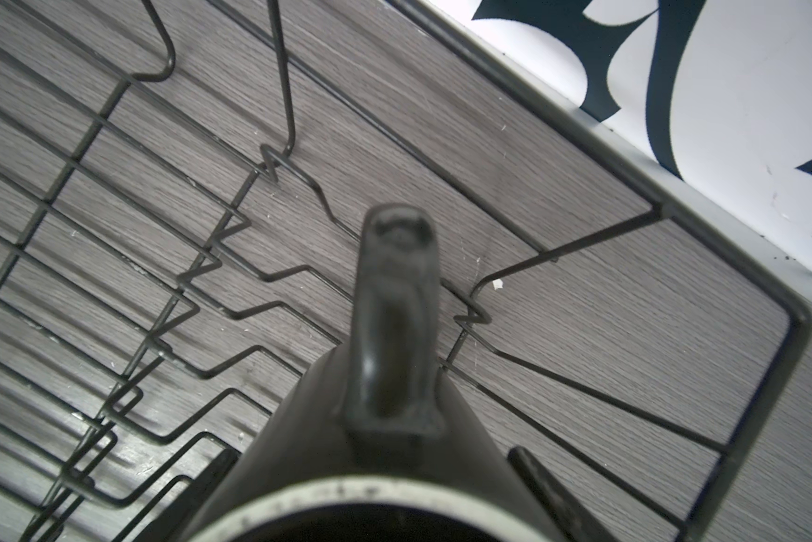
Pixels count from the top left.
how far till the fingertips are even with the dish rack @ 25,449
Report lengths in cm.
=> Close to 5.6 cm.
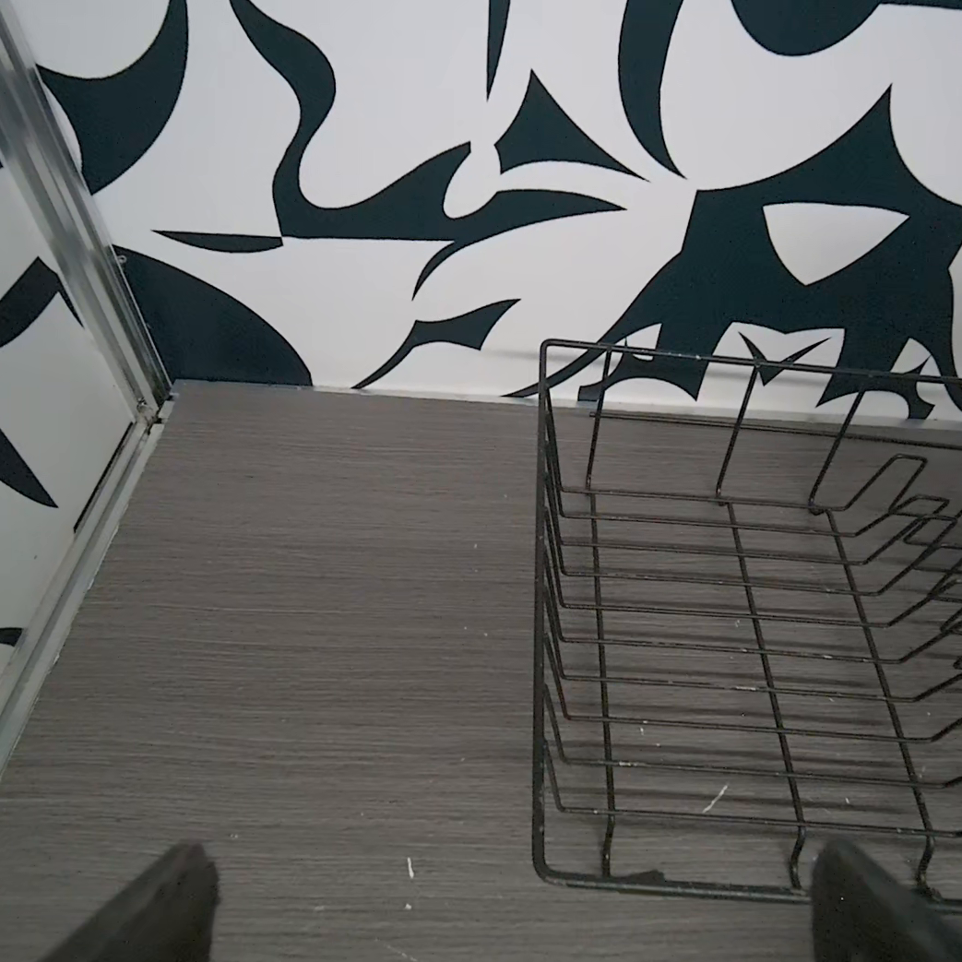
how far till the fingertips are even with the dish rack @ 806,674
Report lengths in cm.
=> Close to 27.9 cm.
